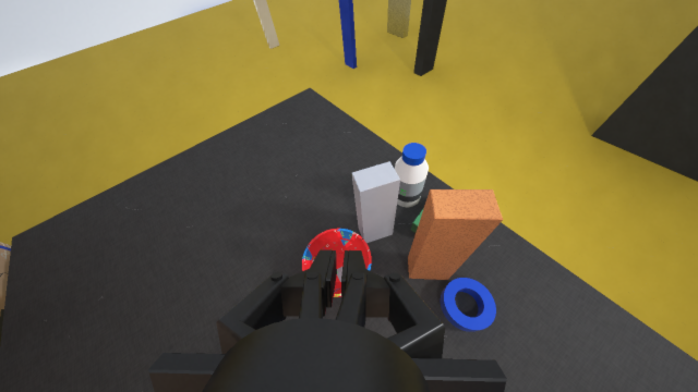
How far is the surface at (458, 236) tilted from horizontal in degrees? 90
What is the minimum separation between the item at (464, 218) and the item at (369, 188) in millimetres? 41
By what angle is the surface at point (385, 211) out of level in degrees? 90
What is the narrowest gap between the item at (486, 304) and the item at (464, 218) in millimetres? 5
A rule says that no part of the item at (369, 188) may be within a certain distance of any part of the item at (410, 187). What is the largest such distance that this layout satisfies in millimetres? 35
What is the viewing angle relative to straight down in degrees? 35
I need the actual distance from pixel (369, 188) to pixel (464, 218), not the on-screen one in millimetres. 95
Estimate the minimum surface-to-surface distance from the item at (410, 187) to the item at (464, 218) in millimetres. 85
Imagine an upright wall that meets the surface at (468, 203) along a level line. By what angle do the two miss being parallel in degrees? 90
